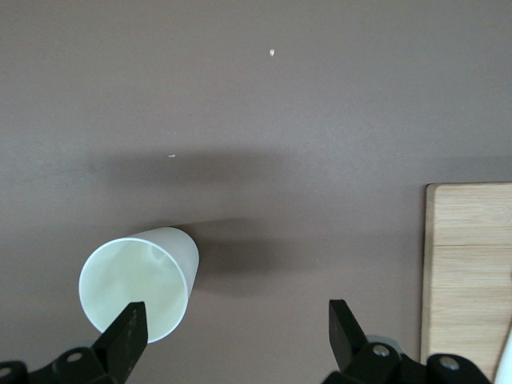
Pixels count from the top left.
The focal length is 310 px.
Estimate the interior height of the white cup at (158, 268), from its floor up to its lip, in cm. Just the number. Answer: 7.7
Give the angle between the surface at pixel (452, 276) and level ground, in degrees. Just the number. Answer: 0
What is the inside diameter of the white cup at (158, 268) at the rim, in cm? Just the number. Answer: 7.2
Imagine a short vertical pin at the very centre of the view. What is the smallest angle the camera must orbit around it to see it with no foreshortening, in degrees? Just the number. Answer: 83
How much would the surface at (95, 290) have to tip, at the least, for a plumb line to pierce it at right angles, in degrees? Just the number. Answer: 79
